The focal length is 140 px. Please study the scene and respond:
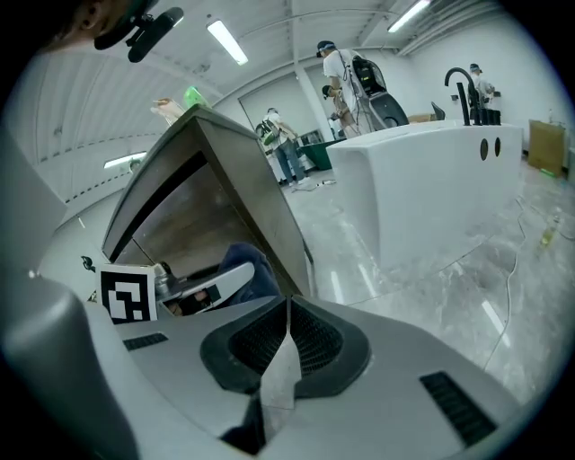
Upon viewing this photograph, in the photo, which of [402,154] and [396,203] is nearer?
[402,154]

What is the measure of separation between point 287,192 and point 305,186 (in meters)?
0.363

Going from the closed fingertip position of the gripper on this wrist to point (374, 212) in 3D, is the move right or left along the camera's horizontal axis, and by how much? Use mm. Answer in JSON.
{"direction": "right", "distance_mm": 348}

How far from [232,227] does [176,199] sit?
12.7 cm

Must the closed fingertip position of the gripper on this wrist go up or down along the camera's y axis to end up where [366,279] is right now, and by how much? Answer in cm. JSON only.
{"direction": "down", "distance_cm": 19.3}

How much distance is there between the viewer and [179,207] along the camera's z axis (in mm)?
227

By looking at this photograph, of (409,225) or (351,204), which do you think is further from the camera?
(351,204)

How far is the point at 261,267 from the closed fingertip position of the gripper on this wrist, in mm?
105

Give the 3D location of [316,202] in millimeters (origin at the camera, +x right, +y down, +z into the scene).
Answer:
(348, -335, 1605)

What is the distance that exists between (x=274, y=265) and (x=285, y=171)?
3.054 meters

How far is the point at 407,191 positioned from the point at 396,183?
0.064 meters

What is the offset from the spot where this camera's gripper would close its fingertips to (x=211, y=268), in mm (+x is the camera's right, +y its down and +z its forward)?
(-117, 9, 95)

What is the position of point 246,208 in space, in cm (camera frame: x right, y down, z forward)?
(-7.1, -3.7, 22.7)

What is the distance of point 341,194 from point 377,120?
0.805 metres

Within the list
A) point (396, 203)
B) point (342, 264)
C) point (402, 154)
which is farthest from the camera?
point (342, 264)

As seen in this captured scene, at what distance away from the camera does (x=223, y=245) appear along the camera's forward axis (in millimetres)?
272

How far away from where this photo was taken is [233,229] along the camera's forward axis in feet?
0.821

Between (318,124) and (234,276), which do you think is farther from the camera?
(318,124)

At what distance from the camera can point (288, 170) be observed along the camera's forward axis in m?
2.984

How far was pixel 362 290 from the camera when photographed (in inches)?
22.32

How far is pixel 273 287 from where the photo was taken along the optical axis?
0.220 m

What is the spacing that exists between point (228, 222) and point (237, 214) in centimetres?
2.7

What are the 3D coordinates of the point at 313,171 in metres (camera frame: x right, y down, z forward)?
(0.649, -1.524, 3.312)

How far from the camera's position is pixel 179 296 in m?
0.108

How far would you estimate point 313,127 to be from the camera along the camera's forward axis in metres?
2.975

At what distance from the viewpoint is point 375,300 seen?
0.501 meters

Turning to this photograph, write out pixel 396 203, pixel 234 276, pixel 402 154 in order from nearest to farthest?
pixel 234 276, pixel 402 154, pixel 396 203
